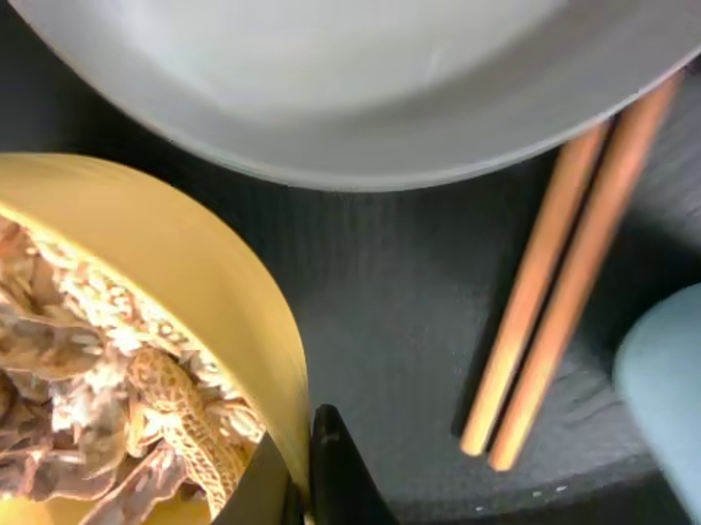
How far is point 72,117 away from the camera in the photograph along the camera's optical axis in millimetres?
135

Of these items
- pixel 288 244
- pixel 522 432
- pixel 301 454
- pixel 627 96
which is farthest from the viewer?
pixel 522 432

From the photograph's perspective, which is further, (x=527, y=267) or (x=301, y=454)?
(x=527, y=267)

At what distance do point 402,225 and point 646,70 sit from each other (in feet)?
0.24

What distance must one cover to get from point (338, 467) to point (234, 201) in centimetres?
10.0

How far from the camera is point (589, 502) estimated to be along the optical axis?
0.20 m

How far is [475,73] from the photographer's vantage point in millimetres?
134

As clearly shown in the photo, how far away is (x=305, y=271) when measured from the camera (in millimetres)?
158

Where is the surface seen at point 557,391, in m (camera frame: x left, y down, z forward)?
(-0.075, 0.047, 0.180)

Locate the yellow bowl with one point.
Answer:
(136, 219)

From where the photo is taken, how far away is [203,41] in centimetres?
12.7

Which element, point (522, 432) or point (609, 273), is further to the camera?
point (522, 432)

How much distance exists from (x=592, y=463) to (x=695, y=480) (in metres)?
0.06

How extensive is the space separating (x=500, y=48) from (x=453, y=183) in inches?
1.51

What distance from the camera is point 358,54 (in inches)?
5.14

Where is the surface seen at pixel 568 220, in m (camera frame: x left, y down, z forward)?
(-0.066, -0.013, 0.150)

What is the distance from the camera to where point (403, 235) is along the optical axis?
0.505ft

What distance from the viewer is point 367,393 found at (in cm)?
17.8
